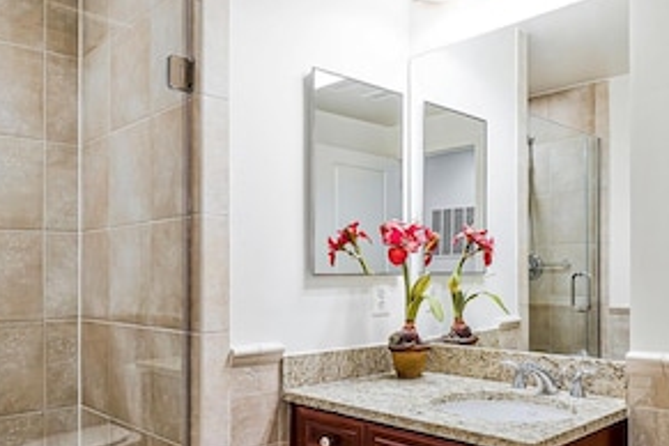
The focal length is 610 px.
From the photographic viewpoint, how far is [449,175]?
225 centimetres

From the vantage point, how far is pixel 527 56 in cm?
200

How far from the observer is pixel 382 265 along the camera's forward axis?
227 centimetres

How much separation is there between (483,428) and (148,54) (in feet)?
4.99

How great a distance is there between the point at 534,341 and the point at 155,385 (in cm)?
122

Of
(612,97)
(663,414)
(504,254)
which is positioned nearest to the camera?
(663,414)

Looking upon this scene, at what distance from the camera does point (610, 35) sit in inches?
69.2

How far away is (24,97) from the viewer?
2.25 metres

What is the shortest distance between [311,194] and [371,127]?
0.38 metres

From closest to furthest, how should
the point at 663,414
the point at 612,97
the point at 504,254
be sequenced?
the point at 663,414
the point at 612,97
the point at 504,254

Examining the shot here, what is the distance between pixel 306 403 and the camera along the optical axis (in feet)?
6.12

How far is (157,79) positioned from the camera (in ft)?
6.70

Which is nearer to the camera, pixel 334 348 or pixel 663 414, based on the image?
pixel 663 414

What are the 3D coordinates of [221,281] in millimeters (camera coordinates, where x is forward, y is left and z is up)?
(1878, 315, -183)

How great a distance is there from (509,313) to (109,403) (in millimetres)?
1358

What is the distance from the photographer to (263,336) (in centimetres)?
196

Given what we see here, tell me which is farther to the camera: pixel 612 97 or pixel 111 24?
pixel 111 24

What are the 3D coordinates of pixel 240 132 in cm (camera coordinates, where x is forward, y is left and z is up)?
(197, 27, 27)

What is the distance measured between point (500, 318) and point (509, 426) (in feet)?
2.34

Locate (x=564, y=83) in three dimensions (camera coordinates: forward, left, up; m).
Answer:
(1.87, -0.73, 0.43)

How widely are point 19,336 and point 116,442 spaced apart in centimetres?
46

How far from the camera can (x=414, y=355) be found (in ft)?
6.76
